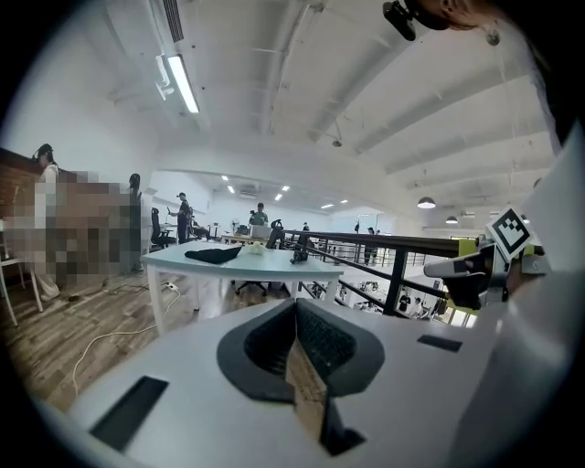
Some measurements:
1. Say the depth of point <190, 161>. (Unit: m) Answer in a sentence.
Point <190, 161> sits 2.58 meters from the camera.
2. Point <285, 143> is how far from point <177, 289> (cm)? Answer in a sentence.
The Euclidean distance from point <177, 289> to point <285, 143> measures 381 centimeters.
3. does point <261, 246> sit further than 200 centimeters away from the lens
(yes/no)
no
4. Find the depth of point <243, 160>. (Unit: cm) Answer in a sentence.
The distance between the lens and point <243, 160> is 295 centimeters.
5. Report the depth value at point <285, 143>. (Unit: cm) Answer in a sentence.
From the lens, point <285, 143> is about 322 centimeters away.
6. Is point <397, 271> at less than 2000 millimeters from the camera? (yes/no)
yes
